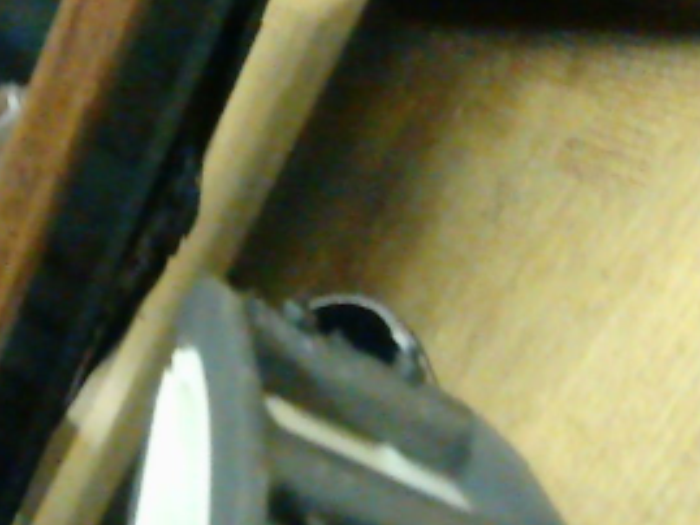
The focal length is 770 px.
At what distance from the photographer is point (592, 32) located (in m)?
0.20

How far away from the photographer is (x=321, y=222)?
0.29 meters

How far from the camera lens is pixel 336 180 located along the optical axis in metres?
0.29

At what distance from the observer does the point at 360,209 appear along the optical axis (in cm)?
26.5
